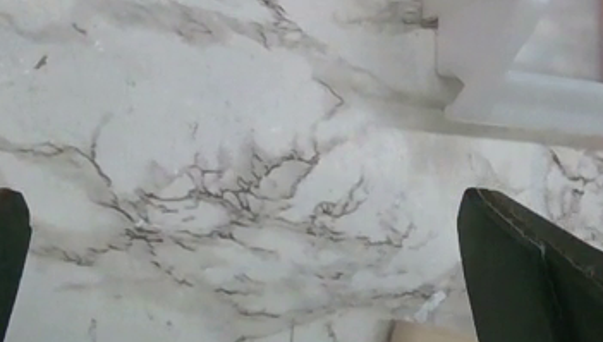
Can you tell how far pixel (598, 238) is from the camera (centimeters)? Spell it out.
Answer:
thirty-eight centimetres
Tell me how far into the scene pixel (438, 293) sits, measured from the camera. Report lengths in centimeters. Spell it out.
Answer:
thirty-four centimetres
Which one is closer to the lens, pixel (353, 107) or pixel (586, 30), in this image?
Answer:
pixel (353, 107)
Guess how far pixel (286, 305) is from the lens. Report lengths in centimeters. Spell it out.
Answer:
thirty-two centimetres
Pixel (280, 93) and pixel (586, 30): distance (centimeters)? Spell it out.
Answer:
seventeen centimetres
Please tell me the depth of pixel (303, 36) as seen from the camera. Report lengths in centimeters. Spell it out.
Answer:
thirty-two centimetres
